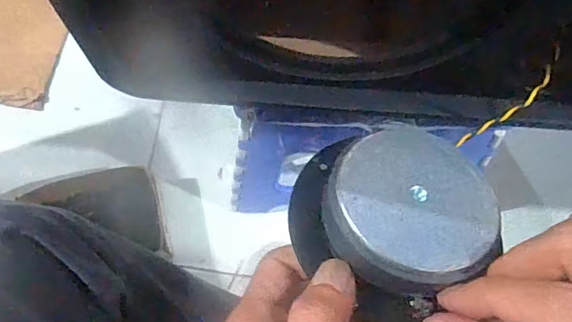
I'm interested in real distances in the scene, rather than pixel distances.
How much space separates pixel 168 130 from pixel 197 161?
68mm

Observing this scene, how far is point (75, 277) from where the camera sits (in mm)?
291

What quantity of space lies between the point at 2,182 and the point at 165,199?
254mm

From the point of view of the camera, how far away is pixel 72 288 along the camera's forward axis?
28.8 centimetres

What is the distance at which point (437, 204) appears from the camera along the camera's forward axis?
0.626 feet

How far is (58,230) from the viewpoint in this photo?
0.981ft

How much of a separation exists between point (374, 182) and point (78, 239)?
0.693 feet

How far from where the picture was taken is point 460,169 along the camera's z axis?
0.201 metres

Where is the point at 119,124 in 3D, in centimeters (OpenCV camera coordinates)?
(-26.4, -5.8, 76.0)

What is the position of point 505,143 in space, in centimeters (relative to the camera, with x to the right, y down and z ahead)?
(32.4, -2.6, 72.9)

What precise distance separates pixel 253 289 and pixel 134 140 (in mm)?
592

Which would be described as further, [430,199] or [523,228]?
[523,228]

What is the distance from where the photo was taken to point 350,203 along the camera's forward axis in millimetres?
185

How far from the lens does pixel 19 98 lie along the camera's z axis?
2.420 feet

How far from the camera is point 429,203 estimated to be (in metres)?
0.191

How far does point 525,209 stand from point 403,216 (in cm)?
60.9

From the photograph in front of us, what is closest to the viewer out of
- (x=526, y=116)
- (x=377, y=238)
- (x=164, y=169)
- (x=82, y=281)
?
(x=377, y=238)

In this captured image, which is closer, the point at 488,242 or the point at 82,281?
the point at 488,242

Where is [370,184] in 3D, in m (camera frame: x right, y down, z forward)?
(0.033, 0.009, 0.192)

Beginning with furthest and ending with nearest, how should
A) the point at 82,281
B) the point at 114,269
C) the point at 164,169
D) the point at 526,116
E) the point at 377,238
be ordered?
the point at 164,169
the point at 526,116
the point at 114,269
the point at 82,281
the point at 377,238

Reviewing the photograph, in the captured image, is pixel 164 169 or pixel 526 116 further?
pixel 164 169

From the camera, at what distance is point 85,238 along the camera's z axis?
12.60 inches

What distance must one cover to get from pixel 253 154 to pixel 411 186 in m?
0.337
